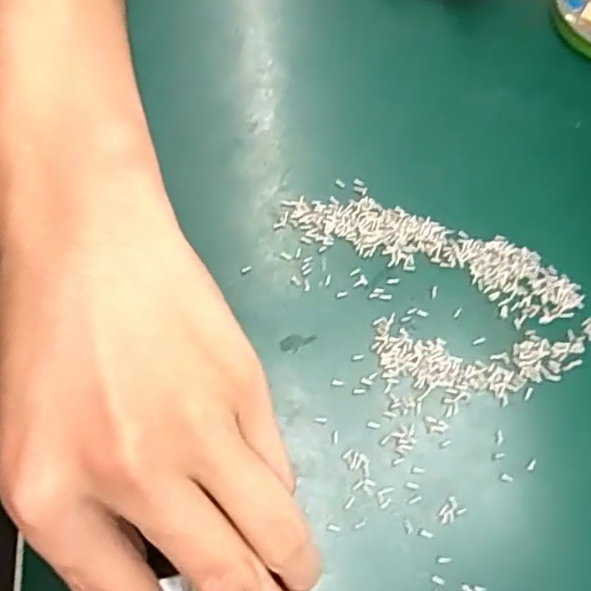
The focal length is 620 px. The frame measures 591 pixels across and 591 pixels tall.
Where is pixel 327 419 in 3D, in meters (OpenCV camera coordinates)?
(0.012, 0.046, 0.238)

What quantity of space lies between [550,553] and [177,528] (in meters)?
0.139

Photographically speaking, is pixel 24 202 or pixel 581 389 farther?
pixel 581 389

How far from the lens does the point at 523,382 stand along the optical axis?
0.247m

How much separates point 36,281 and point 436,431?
0.152m

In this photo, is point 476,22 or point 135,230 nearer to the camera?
point 135,230

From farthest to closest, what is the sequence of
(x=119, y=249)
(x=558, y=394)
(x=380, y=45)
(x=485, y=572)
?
(x=380, y=45) → (x=558, y=394) → (x=485, y=572) → (x=119, y=249)

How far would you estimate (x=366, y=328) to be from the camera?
0.823 ft

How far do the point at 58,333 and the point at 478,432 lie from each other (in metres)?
0.157

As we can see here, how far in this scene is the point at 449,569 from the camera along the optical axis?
8.79 inches

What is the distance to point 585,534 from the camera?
0.231 meters

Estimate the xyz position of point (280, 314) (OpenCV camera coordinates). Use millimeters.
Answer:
(-6, 7, 251)

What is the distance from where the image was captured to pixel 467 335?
0.251 meters

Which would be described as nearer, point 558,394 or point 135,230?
point 135,230

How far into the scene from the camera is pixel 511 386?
0.247m

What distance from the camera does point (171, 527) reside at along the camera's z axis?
159 millimetres

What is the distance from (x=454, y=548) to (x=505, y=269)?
0.362 feet

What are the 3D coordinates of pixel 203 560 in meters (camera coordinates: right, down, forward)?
(-0.024, 0.068, 0.166)

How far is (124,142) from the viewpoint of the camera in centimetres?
18.9

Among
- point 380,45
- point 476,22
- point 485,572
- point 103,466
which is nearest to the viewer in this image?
point 103,466

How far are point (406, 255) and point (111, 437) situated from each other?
0.152 meters

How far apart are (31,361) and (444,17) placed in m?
0.274

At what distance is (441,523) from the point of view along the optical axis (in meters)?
0.228
